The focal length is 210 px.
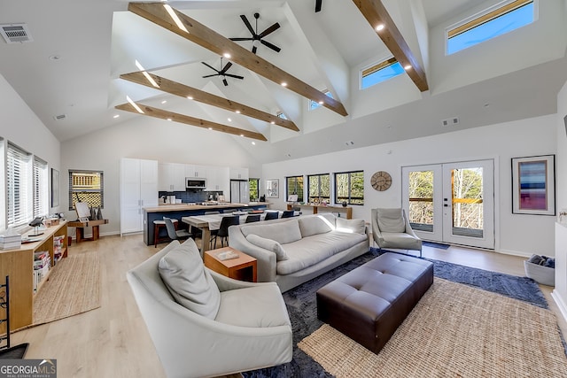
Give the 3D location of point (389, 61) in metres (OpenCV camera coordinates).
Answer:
(2.30, -2.77, 4.56)

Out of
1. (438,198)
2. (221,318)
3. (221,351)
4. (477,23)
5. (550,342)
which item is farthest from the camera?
(438,198)

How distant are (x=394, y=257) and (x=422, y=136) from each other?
12.2 ft

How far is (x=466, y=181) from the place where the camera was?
15.2ft

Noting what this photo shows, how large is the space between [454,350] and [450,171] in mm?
4298

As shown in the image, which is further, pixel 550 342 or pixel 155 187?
pixel 155 187

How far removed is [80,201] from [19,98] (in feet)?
13.4

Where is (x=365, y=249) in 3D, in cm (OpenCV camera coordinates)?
(160, 118, 410)

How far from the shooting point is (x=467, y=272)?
326cm

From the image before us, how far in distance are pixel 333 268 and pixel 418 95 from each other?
3778mm

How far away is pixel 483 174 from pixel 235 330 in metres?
5.59

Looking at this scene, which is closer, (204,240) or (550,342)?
(550,342)

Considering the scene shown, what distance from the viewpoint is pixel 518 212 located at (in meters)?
4.01

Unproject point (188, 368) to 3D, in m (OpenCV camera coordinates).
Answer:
(-0.54, 1.02, 1.19)

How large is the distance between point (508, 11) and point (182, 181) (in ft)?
28.4

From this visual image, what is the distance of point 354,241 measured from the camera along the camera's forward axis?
3.71 metres

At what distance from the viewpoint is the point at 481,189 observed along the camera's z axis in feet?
14.6

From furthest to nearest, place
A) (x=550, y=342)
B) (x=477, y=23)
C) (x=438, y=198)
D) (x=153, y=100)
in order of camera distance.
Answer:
(x=153, y=100)
(x=438, y=198)
(x=477, y=23)
(x=550, y=342)

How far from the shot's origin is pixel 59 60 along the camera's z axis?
2.33 meters

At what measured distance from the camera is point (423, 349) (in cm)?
172

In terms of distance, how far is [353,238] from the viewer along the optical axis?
3.71 m

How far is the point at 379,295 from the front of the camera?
1.87 meters

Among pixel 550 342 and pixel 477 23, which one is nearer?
pixel 550 342
